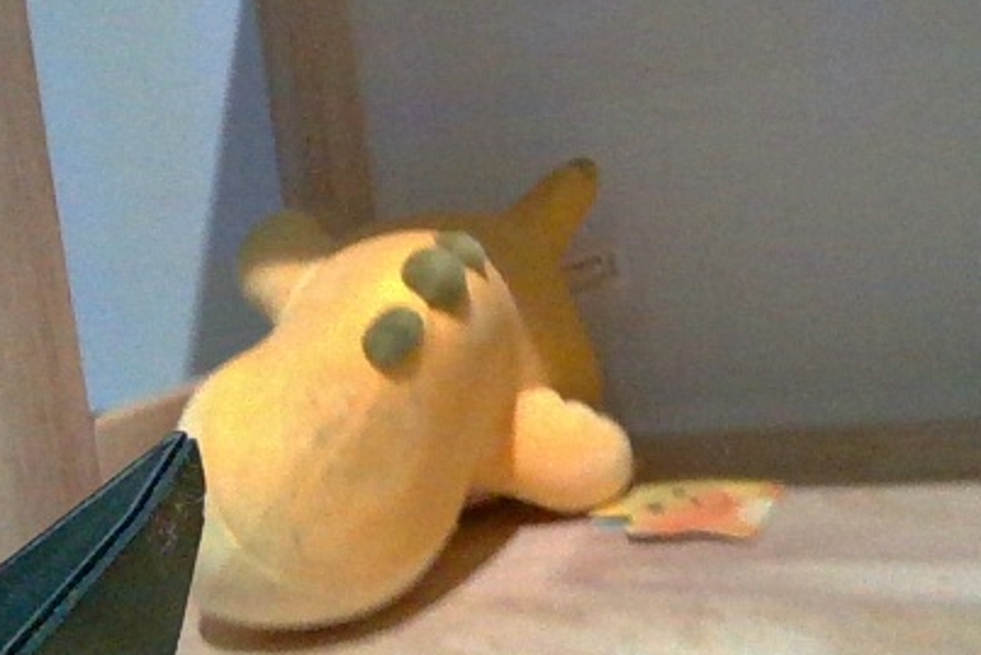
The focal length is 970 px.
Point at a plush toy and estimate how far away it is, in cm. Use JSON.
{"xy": [419, 383], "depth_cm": 29.7}
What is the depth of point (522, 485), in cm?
36.5
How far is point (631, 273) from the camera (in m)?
0.504
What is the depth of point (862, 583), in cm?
29.7
